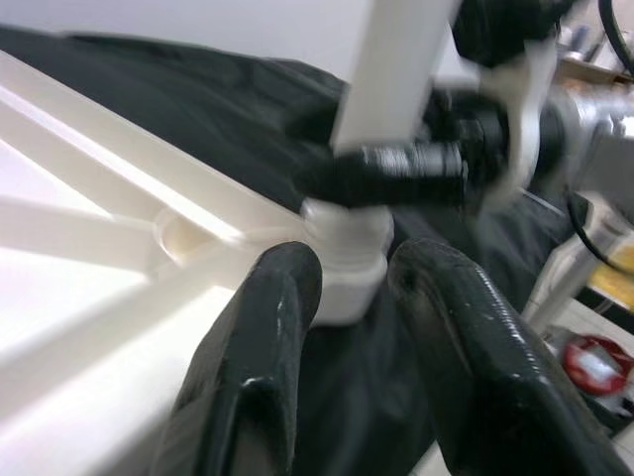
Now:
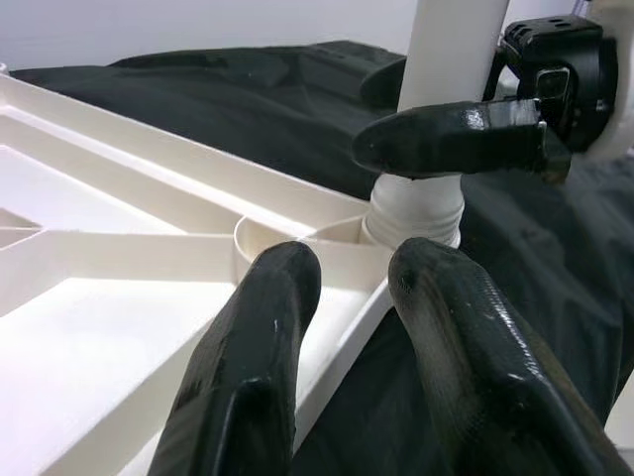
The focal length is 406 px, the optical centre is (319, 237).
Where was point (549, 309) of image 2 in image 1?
hidden
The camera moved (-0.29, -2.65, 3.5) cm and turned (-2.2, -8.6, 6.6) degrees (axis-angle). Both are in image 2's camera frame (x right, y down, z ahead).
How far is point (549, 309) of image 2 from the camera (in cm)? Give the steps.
Match in image 1: hidden, so can't triangulate
Depth by eye ≈ 21.0 cm
